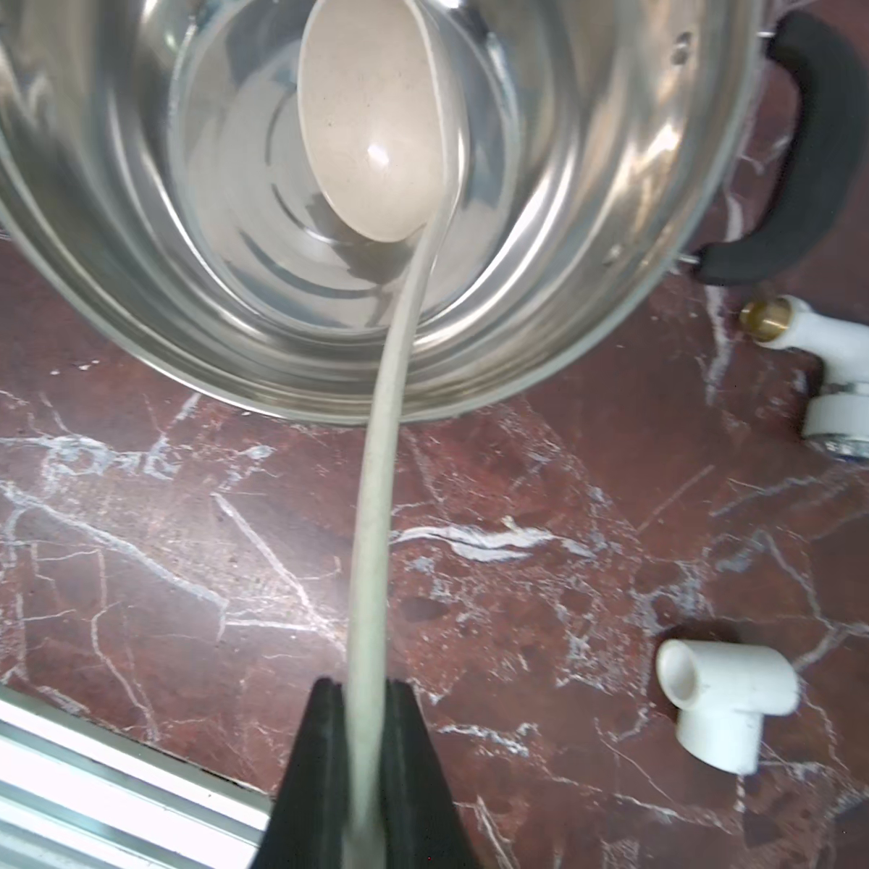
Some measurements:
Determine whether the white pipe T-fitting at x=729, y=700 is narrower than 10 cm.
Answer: Yes.
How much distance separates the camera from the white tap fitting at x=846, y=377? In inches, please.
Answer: Around 10.9 in.
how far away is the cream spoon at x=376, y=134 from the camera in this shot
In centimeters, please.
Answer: Looks like 20.3 cm.
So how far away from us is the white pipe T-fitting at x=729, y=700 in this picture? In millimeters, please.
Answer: That's 267 mm.
